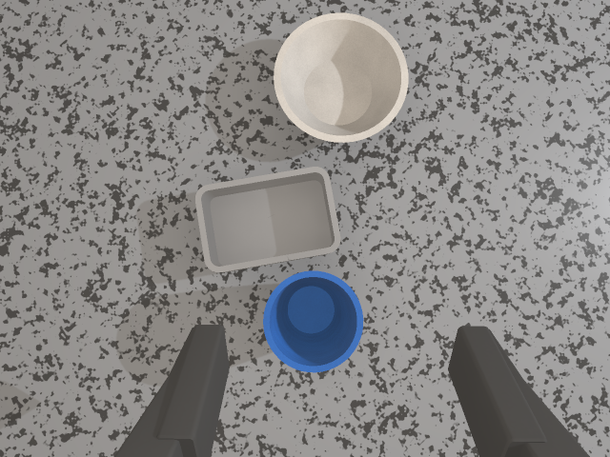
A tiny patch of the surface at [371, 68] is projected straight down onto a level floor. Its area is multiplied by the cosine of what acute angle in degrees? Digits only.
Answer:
53
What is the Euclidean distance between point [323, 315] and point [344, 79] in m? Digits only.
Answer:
0.154
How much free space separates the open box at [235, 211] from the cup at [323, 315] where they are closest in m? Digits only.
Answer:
0.010
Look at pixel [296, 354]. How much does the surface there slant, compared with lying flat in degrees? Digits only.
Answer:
85
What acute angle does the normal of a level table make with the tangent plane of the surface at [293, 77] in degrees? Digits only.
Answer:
34
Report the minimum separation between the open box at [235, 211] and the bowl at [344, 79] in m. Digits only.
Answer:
0.016
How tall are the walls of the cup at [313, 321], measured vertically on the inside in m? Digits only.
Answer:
0.052
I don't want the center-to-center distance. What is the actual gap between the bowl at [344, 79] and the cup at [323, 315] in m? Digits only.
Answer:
0.078
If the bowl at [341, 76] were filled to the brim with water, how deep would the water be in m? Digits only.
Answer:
0.022
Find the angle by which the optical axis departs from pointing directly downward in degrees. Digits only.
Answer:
5
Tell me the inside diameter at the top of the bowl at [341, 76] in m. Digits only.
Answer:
0.073
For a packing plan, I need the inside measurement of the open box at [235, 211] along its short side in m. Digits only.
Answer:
0.046
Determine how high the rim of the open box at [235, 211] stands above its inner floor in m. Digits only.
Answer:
0.023
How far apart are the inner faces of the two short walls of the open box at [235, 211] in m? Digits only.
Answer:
0.074
